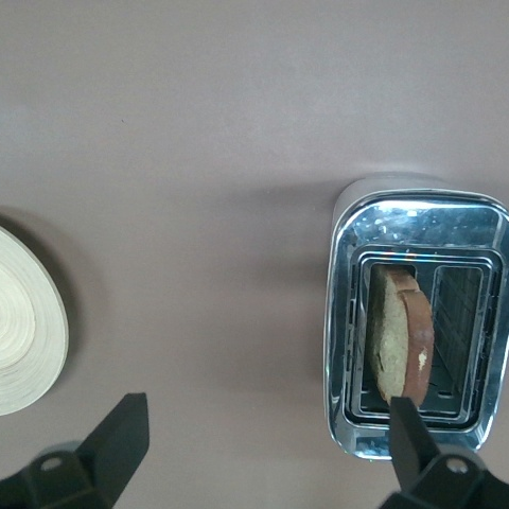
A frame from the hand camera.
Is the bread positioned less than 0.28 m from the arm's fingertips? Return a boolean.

True

